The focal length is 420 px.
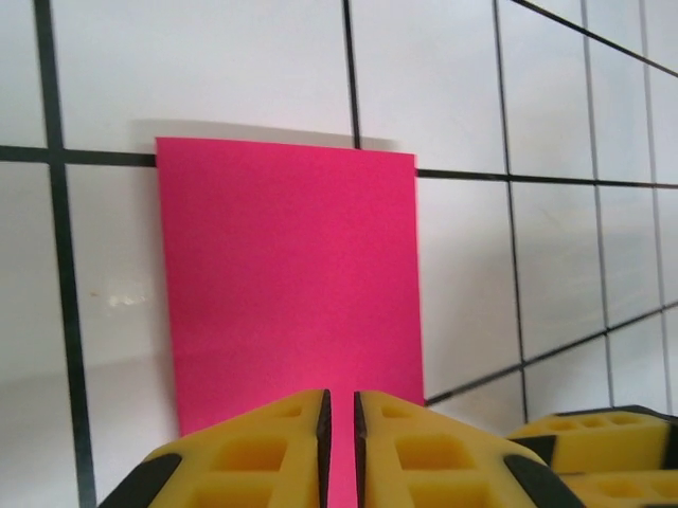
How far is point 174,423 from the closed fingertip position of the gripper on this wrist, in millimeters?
59

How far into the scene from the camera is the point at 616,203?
0.29 metres

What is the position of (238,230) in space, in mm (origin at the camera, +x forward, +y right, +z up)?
(135, -32, 8)

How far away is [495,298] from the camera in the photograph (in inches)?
8.31

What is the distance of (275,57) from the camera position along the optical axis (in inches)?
5.72

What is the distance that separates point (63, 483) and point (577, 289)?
27.0 cm

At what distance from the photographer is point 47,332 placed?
0.11 m

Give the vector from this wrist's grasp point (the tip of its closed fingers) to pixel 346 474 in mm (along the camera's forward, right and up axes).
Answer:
(64, 2, -48)

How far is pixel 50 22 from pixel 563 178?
0.26m

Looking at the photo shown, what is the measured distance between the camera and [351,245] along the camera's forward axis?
0.16m

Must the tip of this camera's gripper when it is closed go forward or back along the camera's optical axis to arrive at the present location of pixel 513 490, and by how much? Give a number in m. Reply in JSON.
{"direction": "back", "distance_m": 0.038}

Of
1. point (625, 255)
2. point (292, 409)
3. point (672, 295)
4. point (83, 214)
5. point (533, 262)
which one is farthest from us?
point (672, 295)

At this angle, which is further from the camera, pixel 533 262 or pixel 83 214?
pixel 533 262

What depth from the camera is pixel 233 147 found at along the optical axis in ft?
0.44

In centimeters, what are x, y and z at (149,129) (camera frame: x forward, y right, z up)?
(12.1, -5.4, 3.7)

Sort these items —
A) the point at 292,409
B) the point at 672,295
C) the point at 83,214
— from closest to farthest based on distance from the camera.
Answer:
the point at 292,409 → the point at 83,214 → the point at 672,295

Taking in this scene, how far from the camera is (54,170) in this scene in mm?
108

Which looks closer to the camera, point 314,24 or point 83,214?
point 83,214

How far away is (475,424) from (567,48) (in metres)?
0.23

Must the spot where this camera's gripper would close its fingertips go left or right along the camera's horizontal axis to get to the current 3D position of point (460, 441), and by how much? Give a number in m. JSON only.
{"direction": "right", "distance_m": 0.019}

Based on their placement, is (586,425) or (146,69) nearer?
(146,69)

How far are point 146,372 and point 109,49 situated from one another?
0.09 metres

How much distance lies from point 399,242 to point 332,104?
61mm

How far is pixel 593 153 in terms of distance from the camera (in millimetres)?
276

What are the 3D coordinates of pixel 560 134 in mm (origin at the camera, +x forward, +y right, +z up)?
(253, 136, 74)

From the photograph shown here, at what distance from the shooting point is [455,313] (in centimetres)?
19.3
